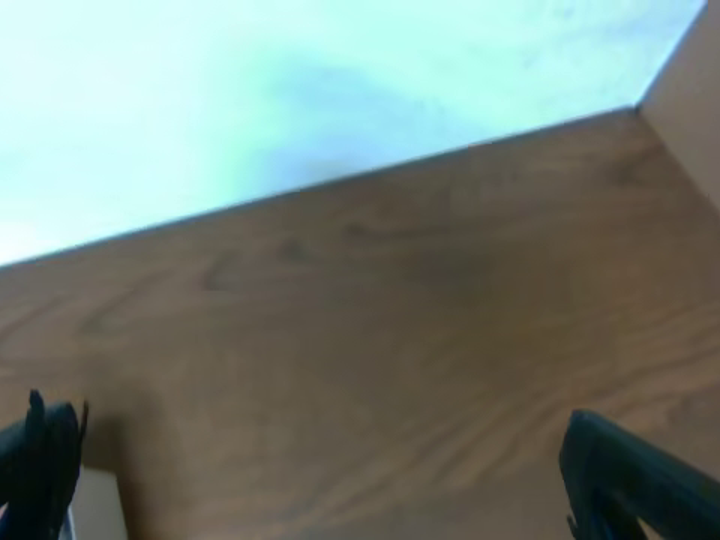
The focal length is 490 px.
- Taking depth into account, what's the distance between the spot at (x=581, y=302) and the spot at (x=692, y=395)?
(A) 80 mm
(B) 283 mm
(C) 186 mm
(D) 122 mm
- (D) 122 mm
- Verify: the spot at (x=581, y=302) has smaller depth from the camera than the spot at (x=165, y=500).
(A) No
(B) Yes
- (A) No
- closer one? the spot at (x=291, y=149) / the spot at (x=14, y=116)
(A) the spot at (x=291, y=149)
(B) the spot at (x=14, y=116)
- (B) the spot at (x=14, y=116)
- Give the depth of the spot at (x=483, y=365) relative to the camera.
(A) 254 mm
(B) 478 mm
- (B) 478 mm
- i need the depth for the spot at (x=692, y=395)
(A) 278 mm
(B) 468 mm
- (B) 468 mm
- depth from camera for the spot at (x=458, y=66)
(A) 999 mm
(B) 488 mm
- (B) 488 mm
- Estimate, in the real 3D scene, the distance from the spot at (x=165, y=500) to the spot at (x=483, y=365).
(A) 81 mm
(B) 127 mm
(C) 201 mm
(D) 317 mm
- (D) 317 mm
